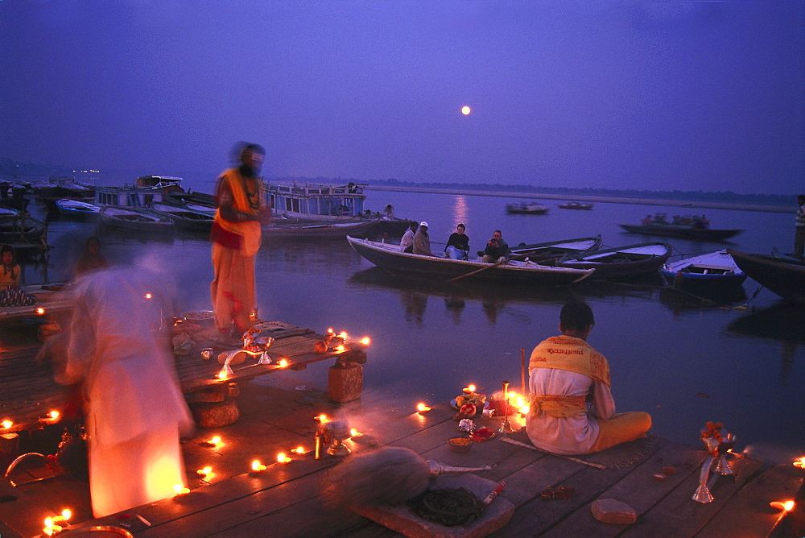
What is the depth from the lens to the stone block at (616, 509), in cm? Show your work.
Edges: (590, 510), (636, 513)
True span across the line of sight ≈ 23.0 cm
Apparent span = √((636 − 590)² + (513 − 510)²) = 46 px
Focal length ≈ 590 px
Depth = focal length × true span / apparent span = 590 × 23.0 / 46 = 295.0 cm
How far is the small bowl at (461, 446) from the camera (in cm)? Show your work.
Edges: (447, 442), (472, 442)
True span across the line of sight ≈ 16.6 cm
Apparent span = 472 − 447 = 25 px
Depth = focal length × true span / apparent span = 590 × 16.6 / 25 = 391.8 cm
